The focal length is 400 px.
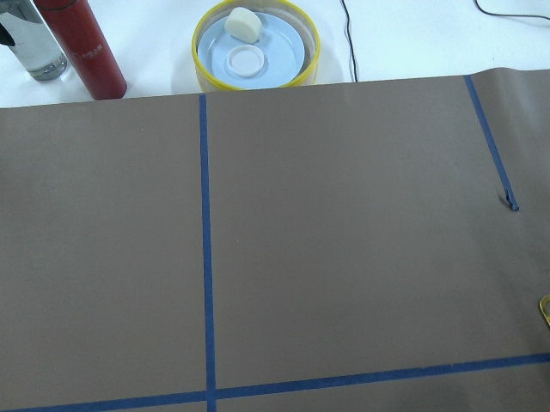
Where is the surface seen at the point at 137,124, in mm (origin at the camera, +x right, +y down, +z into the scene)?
(-195, -118, 564)

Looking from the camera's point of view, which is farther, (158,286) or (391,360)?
(158,286)

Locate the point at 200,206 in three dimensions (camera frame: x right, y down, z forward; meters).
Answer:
(-0.097, -0.002, 0.518)

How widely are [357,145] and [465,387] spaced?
1.062 feet

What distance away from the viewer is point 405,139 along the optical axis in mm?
561

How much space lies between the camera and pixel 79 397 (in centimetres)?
43.0

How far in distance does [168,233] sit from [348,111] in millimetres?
305

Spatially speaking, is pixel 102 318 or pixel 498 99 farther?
pixel 498 99

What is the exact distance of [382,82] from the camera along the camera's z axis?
1.960 ft

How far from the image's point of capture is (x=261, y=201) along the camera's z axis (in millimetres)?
522

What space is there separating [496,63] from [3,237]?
0.86 m

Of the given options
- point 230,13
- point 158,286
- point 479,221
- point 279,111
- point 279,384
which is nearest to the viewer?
point 279,384

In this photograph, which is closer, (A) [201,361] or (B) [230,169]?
(A) [201,361]

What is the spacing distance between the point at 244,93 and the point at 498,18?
57.9cm

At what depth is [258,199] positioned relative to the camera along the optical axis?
0.52 metres

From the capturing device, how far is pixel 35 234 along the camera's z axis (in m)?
0.50

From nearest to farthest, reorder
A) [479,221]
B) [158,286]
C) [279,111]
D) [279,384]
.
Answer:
[279,384] → [158,286] → [479,221] → [279,111]

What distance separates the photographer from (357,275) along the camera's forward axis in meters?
0.49

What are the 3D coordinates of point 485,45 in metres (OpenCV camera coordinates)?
(0.408, -0.315, 0.773)

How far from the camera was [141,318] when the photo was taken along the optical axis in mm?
463

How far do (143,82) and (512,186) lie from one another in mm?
622

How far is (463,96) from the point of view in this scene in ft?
1.94

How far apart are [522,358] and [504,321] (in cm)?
4.2
